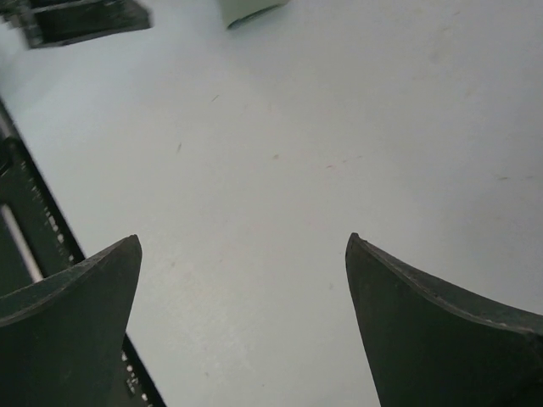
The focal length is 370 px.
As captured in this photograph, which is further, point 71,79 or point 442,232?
point 71,79

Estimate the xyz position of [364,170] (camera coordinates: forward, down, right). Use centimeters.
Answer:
(37.3, -3.3, 9.2)

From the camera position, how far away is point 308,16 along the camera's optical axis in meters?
0.418

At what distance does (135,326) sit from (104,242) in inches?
4.06

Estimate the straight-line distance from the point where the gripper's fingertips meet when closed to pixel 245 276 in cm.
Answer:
23.5

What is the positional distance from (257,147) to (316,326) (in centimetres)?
19.5

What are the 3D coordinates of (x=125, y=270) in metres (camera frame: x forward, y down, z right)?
(0.126, 0.024, -0.052)

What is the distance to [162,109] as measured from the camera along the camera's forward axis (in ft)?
1.425

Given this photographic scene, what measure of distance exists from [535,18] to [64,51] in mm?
557

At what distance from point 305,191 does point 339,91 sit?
0.113 metres

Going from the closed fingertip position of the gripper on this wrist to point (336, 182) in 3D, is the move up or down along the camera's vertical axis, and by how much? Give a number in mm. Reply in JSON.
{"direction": "up", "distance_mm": 38}

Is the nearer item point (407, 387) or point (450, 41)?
point (407, 387)

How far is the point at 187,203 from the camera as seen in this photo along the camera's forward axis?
404mm

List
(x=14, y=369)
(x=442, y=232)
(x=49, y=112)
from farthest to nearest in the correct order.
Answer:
(x=49, y=112)
(x=442, y=232)
(x=14, y=369)

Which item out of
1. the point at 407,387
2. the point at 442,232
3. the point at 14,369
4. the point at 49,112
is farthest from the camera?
the point at 49,112

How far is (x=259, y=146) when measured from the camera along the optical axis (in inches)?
15.74

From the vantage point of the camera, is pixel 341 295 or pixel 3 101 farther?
pixel 3 101

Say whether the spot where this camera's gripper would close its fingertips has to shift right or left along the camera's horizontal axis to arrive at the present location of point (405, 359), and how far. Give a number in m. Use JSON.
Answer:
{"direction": "right", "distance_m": 0.047}

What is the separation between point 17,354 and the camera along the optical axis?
65 mm

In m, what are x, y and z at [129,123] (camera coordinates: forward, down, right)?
(0.441, -0.099, -0.176)

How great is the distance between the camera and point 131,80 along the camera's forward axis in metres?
0.453

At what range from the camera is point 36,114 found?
0.475 m

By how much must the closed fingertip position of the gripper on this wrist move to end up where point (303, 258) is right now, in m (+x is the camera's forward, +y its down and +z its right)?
(0.219, 0.038, 0.043)

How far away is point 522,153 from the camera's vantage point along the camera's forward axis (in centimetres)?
34.8

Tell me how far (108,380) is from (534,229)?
36.0 cm

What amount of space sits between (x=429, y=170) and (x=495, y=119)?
0.076 m

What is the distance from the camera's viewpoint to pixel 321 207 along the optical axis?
1.227 feet
